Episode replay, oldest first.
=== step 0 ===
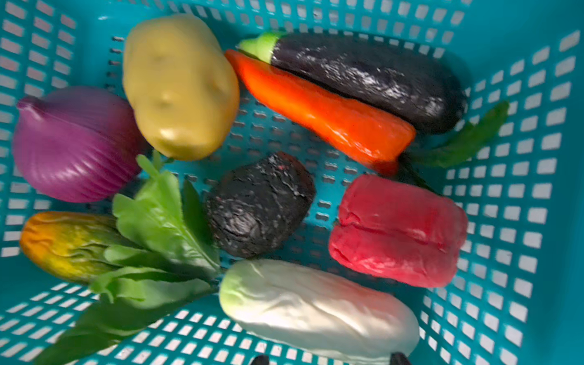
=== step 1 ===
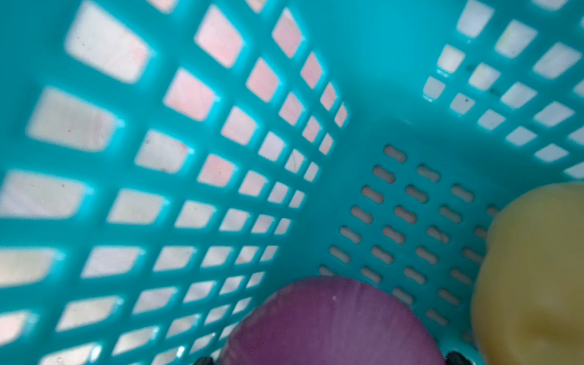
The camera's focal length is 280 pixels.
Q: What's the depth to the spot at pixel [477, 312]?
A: approximately 7.8 centimetres
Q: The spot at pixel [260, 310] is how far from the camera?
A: approximately 8.1 centimetres
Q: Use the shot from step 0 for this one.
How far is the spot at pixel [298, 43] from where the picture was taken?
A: approximately 19.2 centimetres
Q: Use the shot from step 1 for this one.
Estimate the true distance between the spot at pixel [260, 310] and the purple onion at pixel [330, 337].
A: approximately 2.3 centimetres
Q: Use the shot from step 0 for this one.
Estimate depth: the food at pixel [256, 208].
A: approximately 16.2 centimetres
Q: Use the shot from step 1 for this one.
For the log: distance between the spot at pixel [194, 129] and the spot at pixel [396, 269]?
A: approximately 8.9 centimetres
